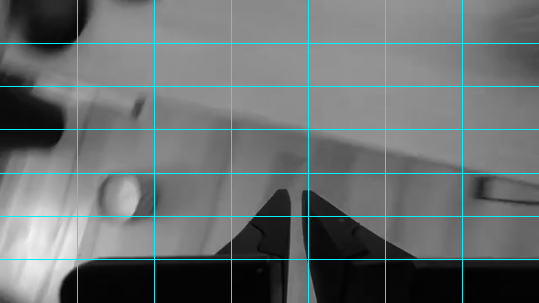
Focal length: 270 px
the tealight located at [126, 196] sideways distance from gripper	Left by 20.8 cm.
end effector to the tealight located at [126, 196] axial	22.8 cm.
